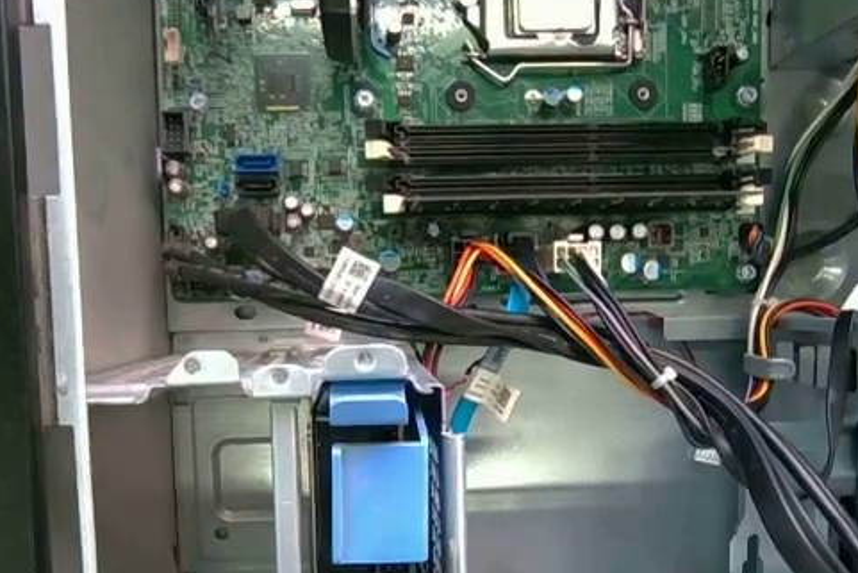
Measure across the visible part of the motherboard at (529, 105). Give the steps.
Actual span: about 24.4 cm
Opposite edges: (161, 105), (760, 105)
Apparent span = 760 - 161 = 599 px
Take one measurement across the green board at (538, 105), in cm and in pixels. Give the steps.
Actual span: about 24.2 cm
Opposite edges: (161, 105), (757, 105)
Apparent span = 757 - 161 = 596 px
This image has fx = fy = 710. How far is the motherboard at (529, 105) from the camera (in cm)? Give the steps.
Depth = focal length * actual span / apparent span = 710 * 24.4 / 599 = 28.9 cm
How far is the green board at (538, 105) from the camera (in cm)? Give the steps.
Depth = focal length * actual span / apparent span = 710 * 24.2 / 596 = 28.8 cm
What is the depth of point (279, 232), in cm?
28.2
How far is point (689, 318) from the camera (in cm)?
30.2
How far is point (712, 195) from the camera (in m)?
0.278
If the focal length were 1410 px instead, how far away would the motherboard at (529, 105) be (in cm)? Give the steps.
Depth = focal length * actual span / apparent span = 1410 * 24.4 / 599 = 57.4 cm
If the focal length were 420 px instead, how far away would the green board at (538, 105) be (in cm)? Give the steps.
Depth = focal length * actual span / apparent span = 420 * 24.2 / 596 = 17.1 cm
